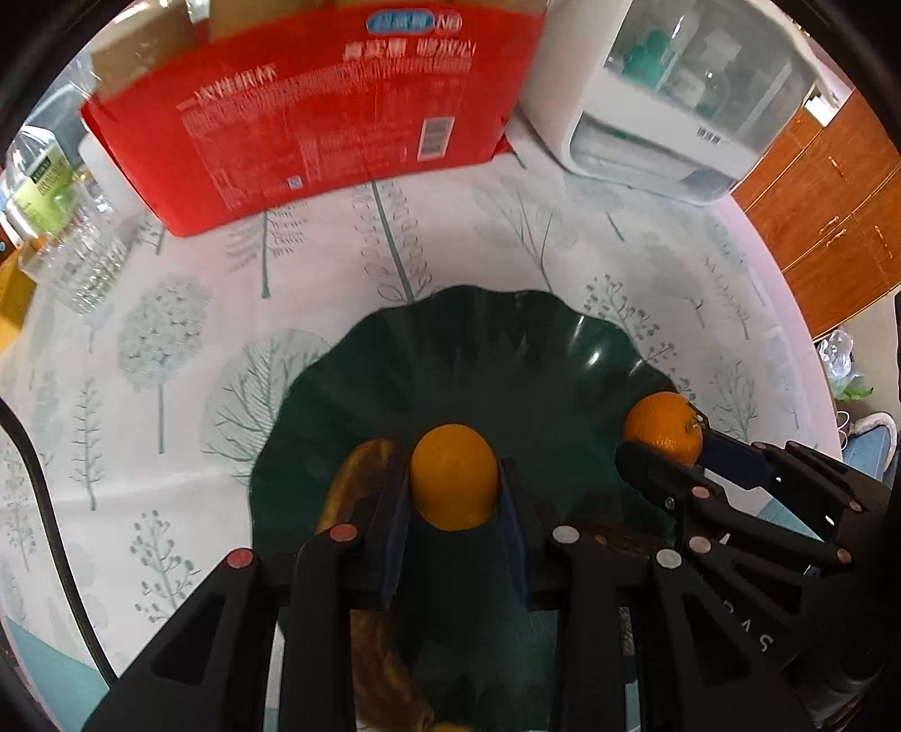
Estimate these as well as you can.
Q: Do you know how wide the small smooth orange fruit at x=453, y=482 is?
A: I'd put it at 2.9 centimetres.
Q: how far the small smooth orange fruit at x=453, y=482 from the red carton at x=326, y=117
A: About 20.3 centimetres apart.
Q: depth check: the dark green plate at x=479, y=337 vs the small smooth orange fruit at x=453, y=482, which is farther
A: The dark green plate.
